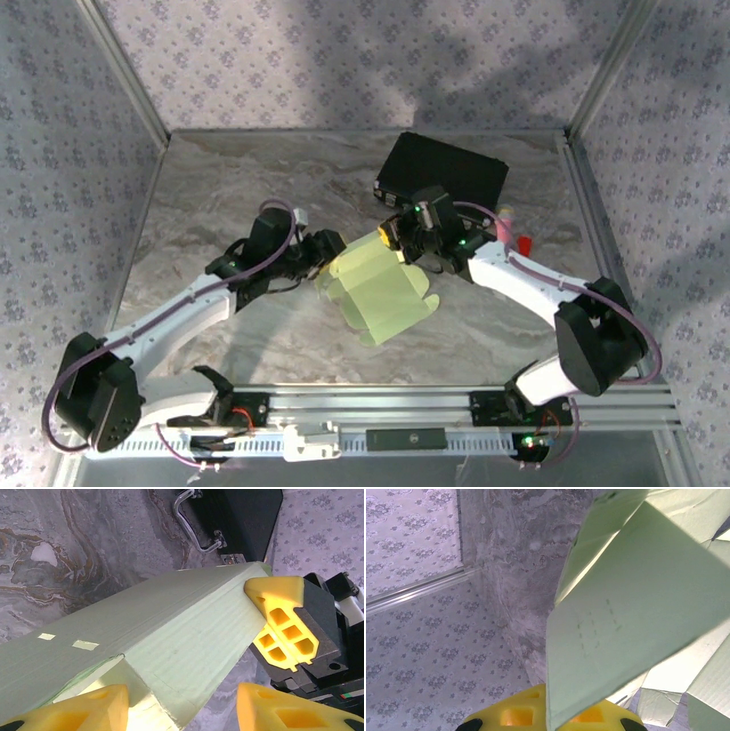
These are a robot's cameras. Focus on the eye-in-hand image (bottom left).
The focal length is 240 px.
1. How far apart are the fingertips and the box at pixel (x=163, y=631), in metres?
about 0.031 metres
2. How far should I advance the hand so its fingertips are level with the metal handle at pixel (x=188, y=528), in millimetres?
about 283 millimetres
